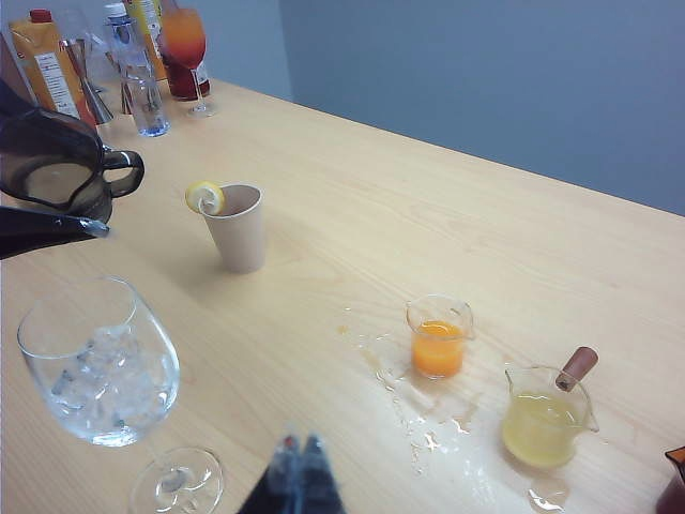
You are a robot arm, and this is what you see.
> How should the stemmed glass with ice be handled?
Gently and upright, since it's fragile
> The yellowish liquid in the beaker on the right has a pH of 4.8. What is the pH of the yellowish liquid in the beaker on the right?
4.8
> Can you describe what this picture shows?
A light wooden table is set up for mixing drinks, with a glass of ice, small beakers of liquid, a cup and some bottles and cartons, as robot grippers reach in.
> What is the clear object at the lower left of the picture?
A stemmed glass filled with ice
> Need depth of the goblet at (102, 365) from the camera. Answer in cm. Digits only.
29.3
